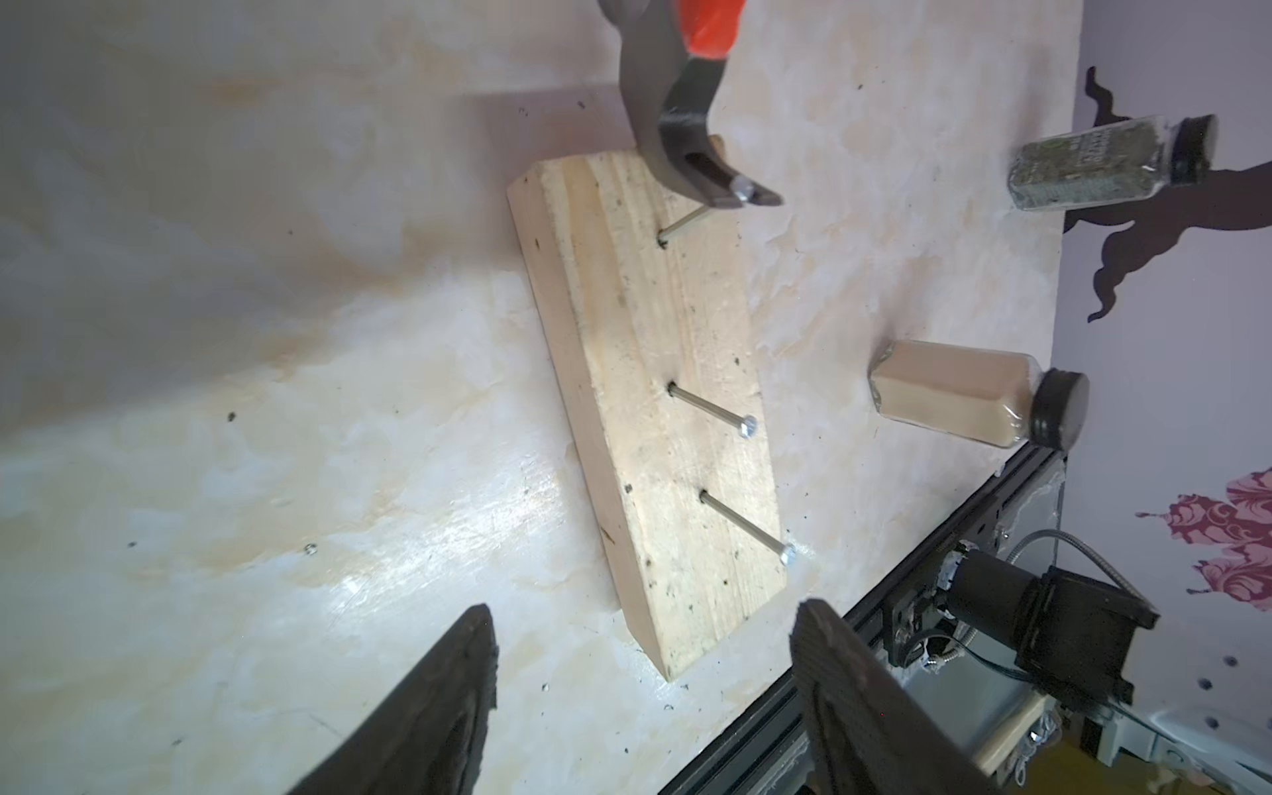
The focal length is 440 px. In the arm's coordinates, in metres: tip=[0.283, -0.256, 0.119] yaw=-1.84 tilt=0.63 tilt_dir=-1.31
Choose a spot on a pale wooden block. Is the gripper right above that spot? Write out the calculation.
Pale wooden block: at (642, 310)
Spot straight below the gripper: (501, 470)
Offset right in the image ~ 0.045 m
Offset up in the image ~ 0.063 m
Image right, in the arm's axes = (cos(yaw), sin(yaw)) = (cos(-1.84), sin(-1.84)) = (-0.266, -0.964)
Image up, in the arm's axes = (-sin(yaw), cos(yaw)) = (0.964, -0.266)
Move = offset right * image right + offset up * image up = 0.045 * (-0.266, -0.964) + 0.063 * (0.964, -0.266) = (0.049, -0.060) m
New position = tip + move = (0.283, -0.256) + (0.049, -0.060) = (0.332, -0.316) m
Length of the move = sqrt(0.049**2 + (-0.060)**2) = 0.077 m
Lined up (within 0.02 m)? 0.077 >= 0.02, so no
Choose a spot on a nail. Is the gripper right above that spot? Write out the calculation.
Nail: at (744, 423)
Spot straight below the gripper: (501, 470)
Offset right in the image ~ 0.081 m
Offset up in the image ~ 0.021 m
Image right, in the arm's axes = (cos(yaw), sin(yaw)) = (cos(-1.84), sin(-1.84)) = (-0.266, -0.964)
Image up, in the arm's axes = (-sin(yaw), cos(yaw)) = (0.964, -0.266)
Move = offset right * image right + offset up * image up = 0.081 * (-0.266, -0.964) + 0.021 * (0.964, -0.266) = (-0.001, -0.084) m
New position = tip + move = (0.283, -0.256) + (-0.001, -0.084) = (0.282, -0.340) m
Length of the move = sqrt((-0.001)**2 + (-0.084)**2) = 0.084 m
Lined up (within 0.02 m)? 0.084 >= 0.02, so no
